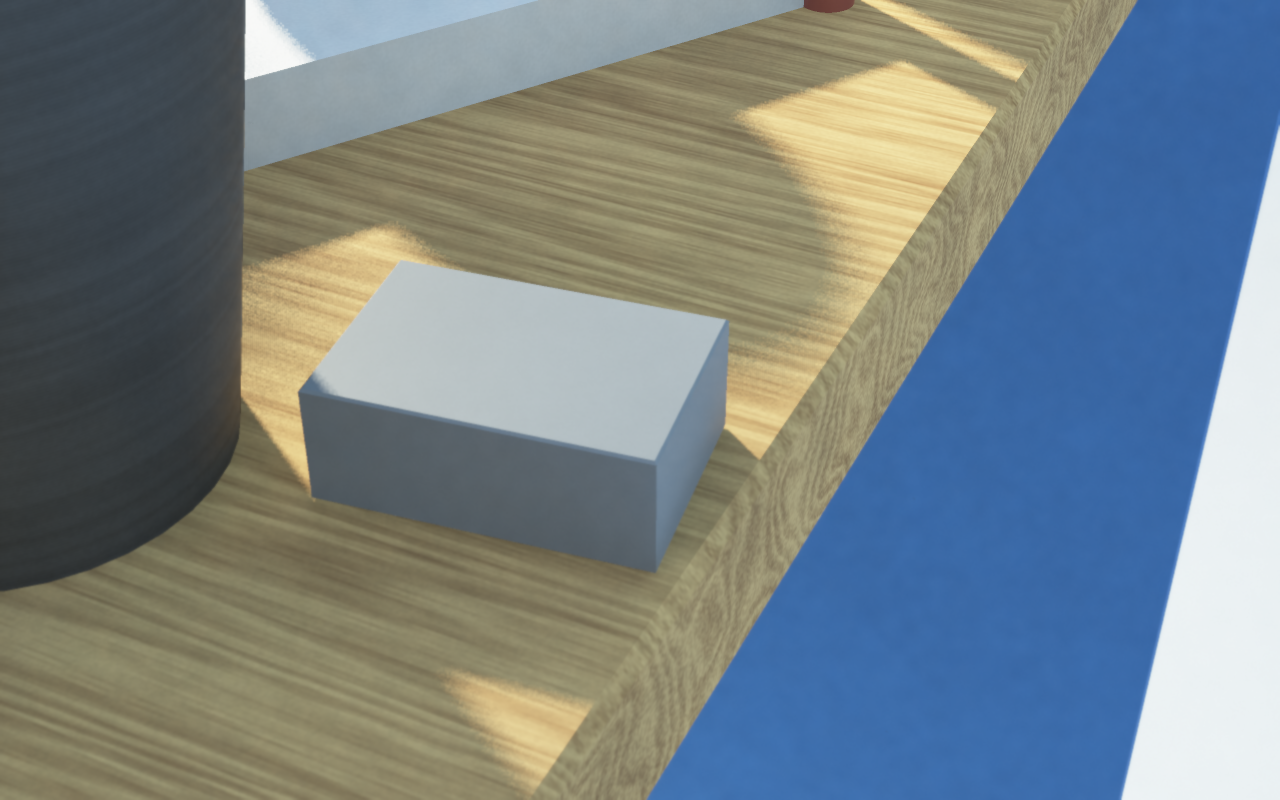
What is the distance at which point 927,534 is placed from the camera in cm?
103.6

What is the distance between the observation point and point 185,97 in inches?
8.59

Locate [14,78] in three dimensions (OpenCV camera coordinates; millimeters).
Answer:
(-65, -34, 197)

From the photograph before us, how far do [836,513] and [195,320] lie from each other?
0.837m

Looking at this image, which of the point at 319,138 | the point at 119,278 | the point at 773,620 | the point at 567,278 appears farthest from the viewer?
the point at 773,620

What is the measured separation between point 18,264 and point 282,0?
0.147 m

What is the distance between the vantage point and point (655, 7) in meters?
0.364

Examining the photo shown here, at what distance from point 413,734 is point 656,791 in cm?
106.6

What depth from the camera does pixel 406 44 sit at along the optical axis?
0.337 m

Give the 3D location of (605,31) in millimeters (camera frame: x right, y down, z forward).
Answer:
(-7, -70, 360)

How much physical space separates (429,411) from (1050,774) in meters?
0.917

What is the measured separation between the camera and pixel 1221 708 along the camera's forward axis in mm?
1485

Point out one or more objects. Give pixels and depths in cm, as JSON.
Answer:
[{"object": "block", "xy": [519, 412], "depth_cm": 24.5}]

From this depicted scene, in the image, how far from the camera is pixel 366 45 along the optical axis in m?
0.333

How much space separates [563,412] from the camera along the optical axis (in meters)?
0.245

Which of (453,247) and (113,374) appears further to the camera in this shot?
(453,247)

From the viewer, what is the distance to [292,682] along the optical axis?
0.764 ft

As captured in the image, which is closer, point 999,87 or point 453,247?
point 453,247
